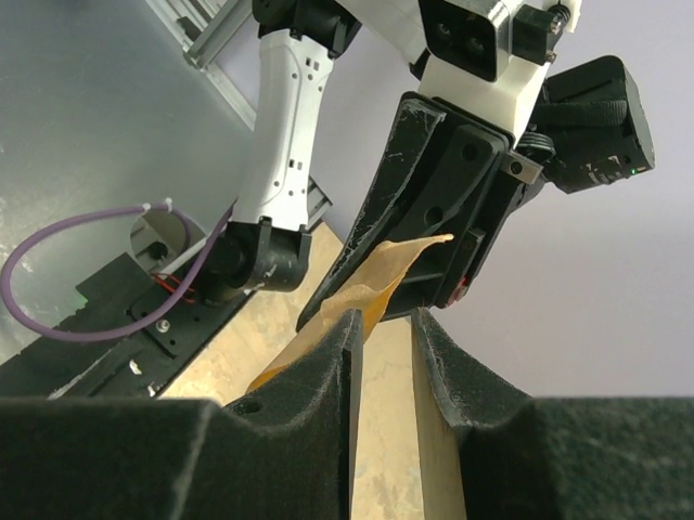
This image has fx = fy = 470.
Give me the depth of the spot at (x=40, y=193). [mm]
490 millimetres

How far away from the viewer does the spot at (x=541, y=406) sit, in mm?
35 millimetres

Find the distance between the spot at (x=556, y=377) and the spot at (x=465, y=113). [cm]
72.8 centimetres

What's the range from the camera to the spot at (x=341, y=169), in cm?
76.8 centimetres

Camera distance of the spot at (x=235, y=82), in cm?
75.8 centimetres

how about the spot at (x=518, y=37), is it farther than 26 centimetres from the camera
no

